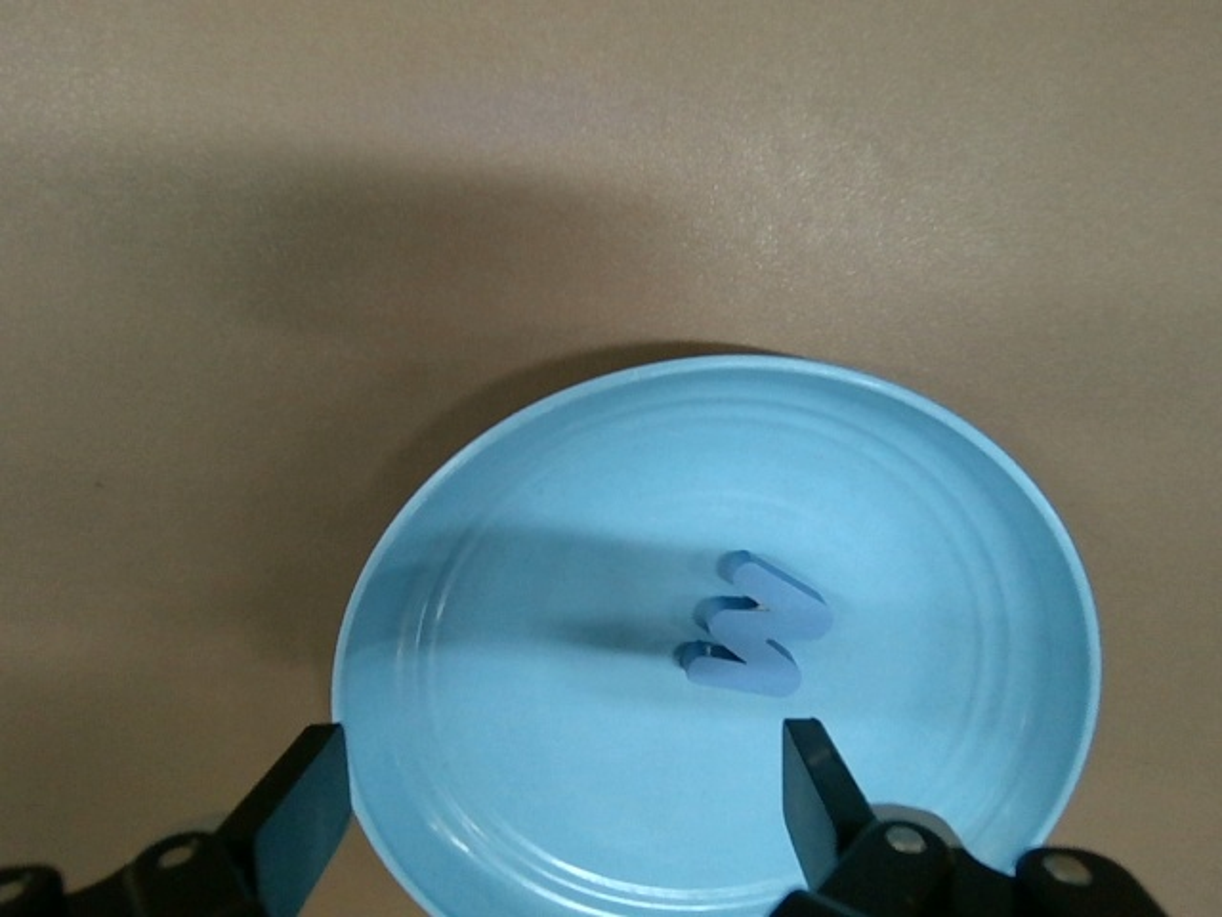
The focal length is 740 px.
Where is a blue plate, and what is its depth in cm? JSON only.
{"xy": [545, 768], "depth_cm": 21.5}
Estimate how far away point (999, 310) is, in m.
0.182
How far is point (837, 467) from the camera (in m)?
0.188
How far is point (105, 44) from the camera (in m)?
0.163
